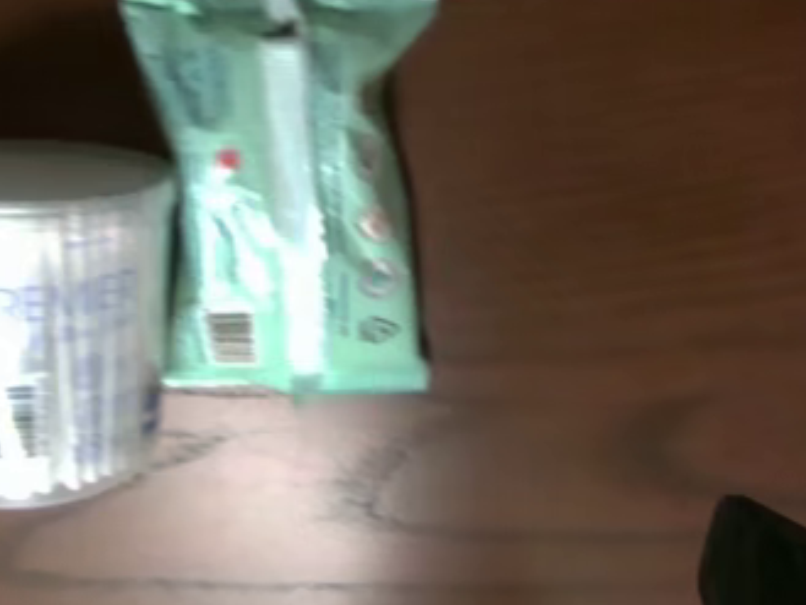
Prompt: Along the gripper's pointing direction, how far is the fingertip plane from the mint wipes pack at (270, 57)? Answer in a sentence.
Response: Moving straight along its axis, the tool tip reaches the level of the mint wipes pack at (270, 57) after 138 millimetres.

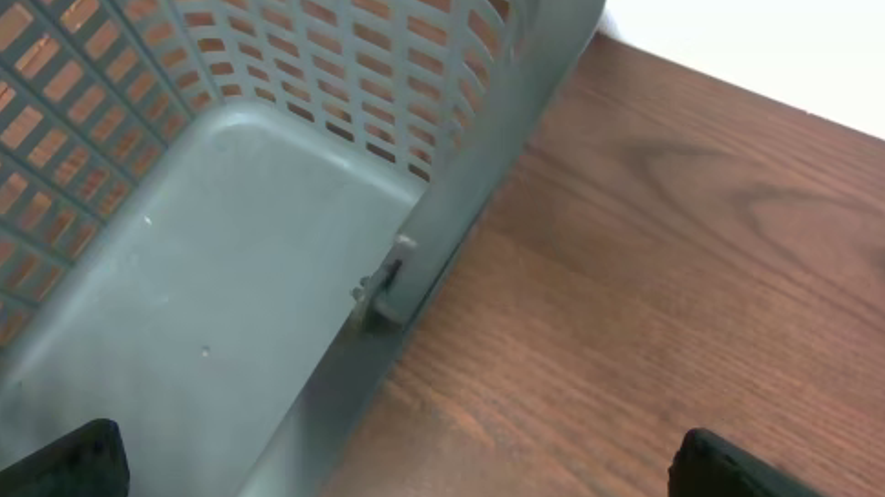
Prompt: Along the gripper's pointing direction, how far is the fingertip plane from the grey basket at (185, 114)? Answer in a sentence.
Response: Moving straight along its axis, the tool tip reaches the level of the grey basket at (185, 114) after 380 millimetres.

